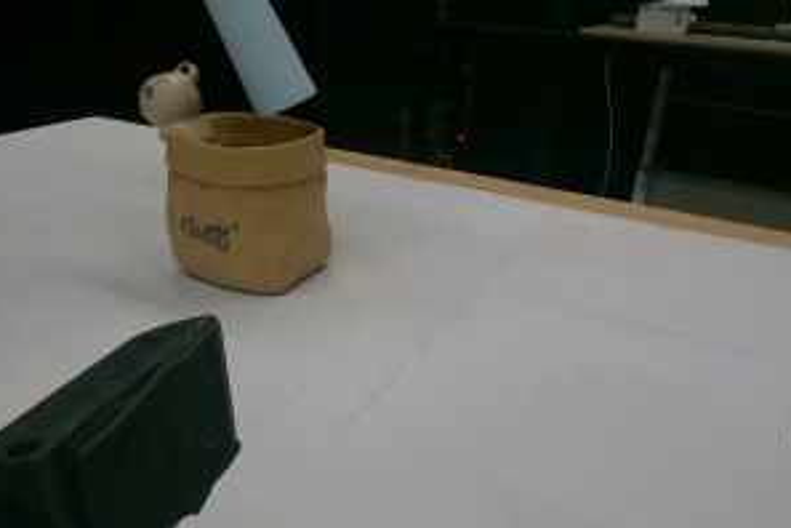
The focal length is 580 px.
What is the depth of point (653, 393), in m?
0.243
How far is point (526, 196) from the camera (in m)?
0.485
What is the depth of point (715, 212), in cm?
163.3
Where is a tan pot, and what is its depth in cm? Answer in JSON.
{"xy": [249, 220], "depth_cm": 27.8}
